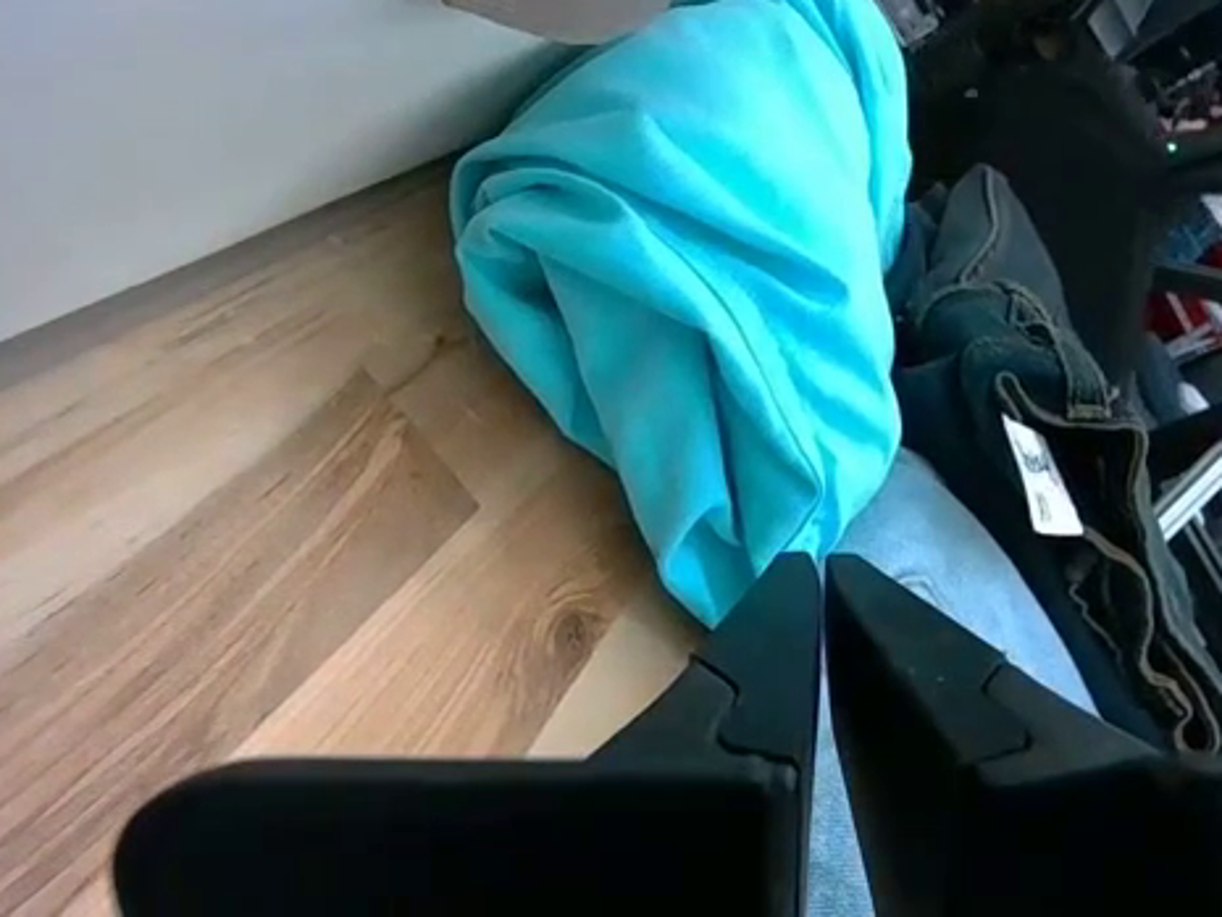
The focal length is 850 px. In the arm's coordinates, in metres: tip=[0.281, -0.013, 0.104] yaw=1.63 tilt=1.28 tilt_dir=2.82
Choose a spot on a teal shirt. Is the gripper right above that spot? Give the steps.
Teal shirt: pixel (702, 261)
Going straight down, the gripper lands at: (426, 769)
Offset right in the image ≈ -0.008 m, after correcting for the viewing angle (in raw pixels, the point is right of the landing spot)
Offset up in the image ≈ 0.078 m
Image right, in the arm's axes = (cos(yaw), sin(yaw)) = (cos(1.63), sin(1.63)) = (-0.059, 0.998)
Image up, in the arm's axes = (-sin(yaw), cos(yaw)) = (-0.998, -0.059)
Move = offset right · image right + offset up · image up = -0.008 · (-0.059, 0.998) + 0.078 · (-0.998, -0.059) = (-0.077, -0.013) m
Target = tip + move = (0.281, -0.013) + (-0.077, -0.013) = (0.204, -0.026) m
Distance to move = √((-0.077)² + (-0.013)²) = 0.078 m
Lined up (within 0.02 m)? 0.078 ≥ 0.02, so no
